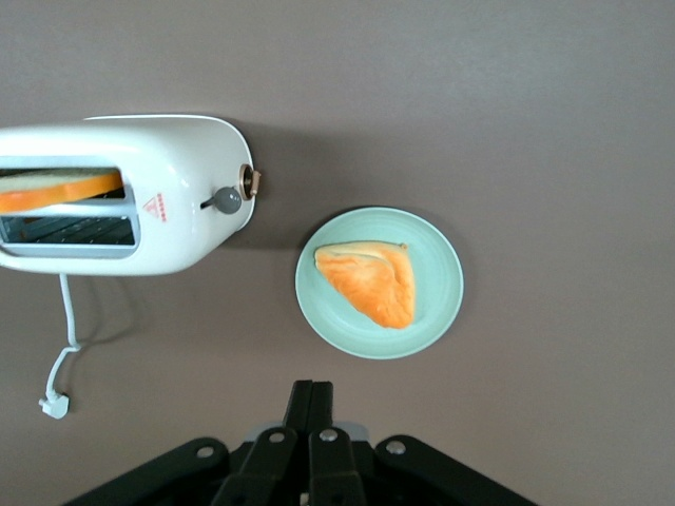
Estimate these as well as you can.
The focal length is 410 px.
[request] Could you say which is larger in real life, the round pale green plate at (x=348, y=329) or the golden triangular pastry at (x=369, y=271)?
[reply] the round pale green plate
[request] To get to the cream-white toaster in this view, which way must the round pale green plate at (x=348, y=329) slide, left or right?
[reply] left
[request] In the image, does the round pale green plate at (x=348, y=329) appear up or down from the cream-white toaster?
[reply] down
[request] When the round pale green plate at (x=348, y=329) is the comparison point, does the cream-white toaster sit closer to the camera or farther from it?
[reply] closer
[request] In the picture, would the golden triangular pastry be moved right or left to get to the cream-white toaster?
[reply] left
